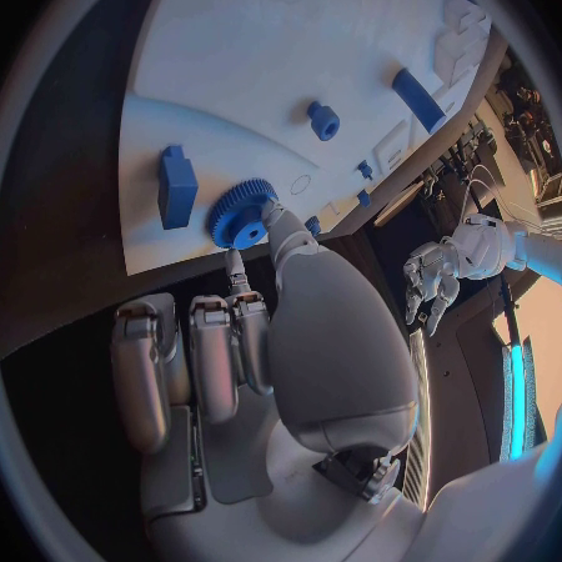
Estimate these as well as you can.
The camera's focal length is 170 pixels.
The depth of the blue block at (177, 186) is 5 centimetres.
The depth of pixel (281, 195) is 15 centimetres.
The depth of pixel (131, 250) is 9 centimetres.
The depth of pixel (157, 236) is 10 centimetres.
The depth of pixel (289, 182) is 14 centimetres.
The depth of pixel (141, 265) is 11 centimetres.
